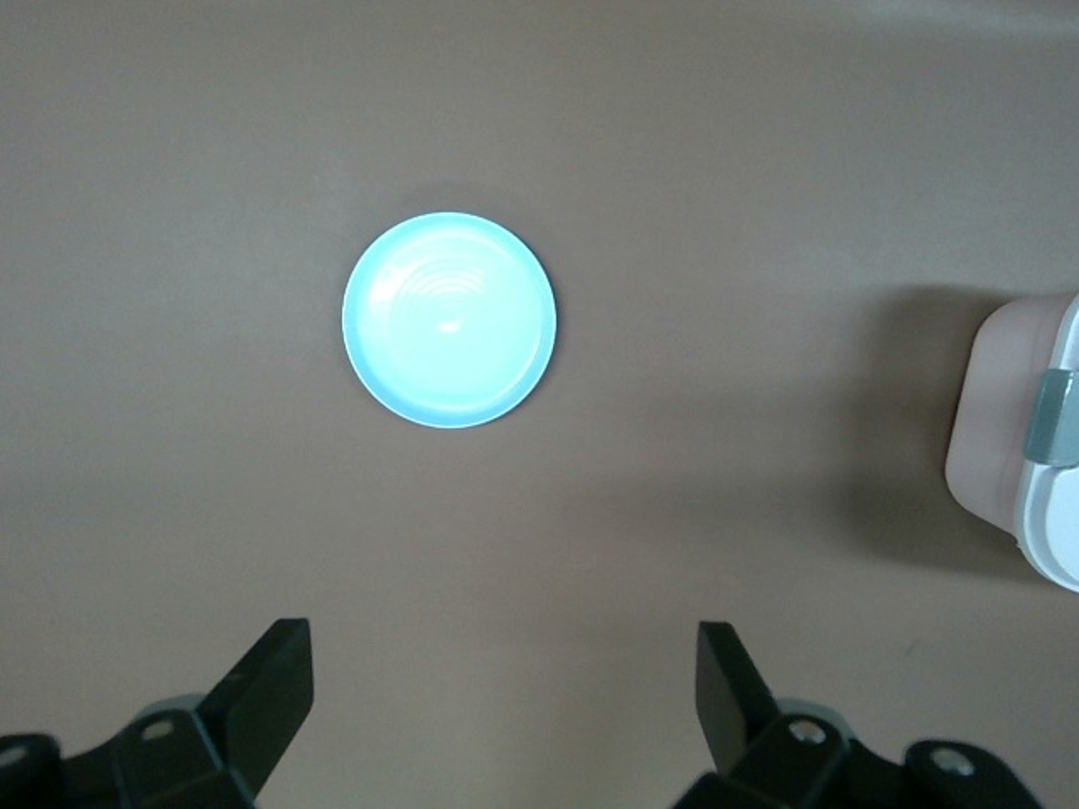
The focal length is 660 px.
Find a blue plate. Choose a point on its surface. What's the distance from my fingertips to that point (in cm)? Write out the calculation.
Where the fingertips would meet: pixel (503, 658), depth ≈ 16.4 cm
Blue plate: pixel (447, 316), depth ≈ 57.6 cm
Forward = object depth - fingertip depth = 57.6 - 16.4 = 41.2 cm
Right of the fingertips ≈ -7.5 cm
Down from the fingertips ≈ -14.6 cm
Total distance = sqrt(forward^2 + right^2 + down^2) = sqrt(41.2^2 + (-7.5)^2 + (-14.6)^2) = 44.3 cm
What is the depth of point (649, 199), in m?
0.567
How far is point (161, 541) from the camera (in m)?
0.612
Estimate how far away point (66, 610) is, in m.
0.622
